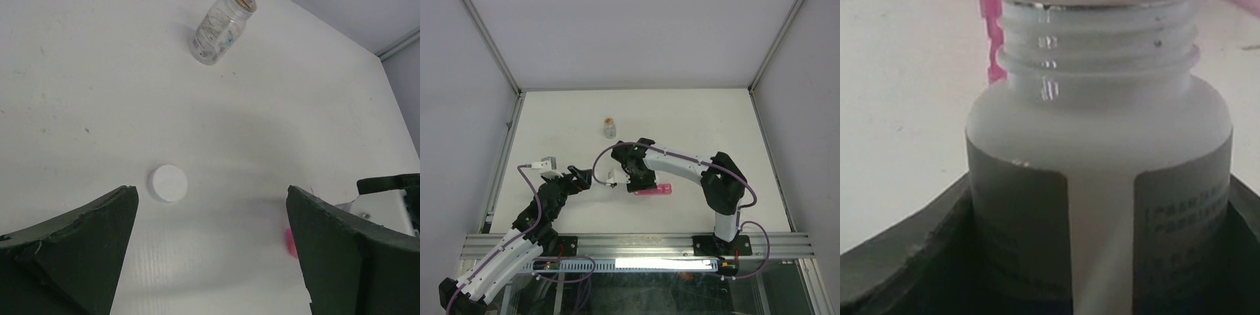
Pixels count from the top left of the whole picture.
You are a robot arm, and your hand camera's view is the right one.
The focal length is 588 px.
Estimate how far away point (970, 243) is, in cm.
11.0
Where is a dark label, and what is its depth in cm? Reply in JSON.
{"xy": [1179, 297], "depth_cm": 10.2}
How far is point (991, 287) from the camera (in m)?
0.11
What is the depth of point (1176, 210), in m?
0.10
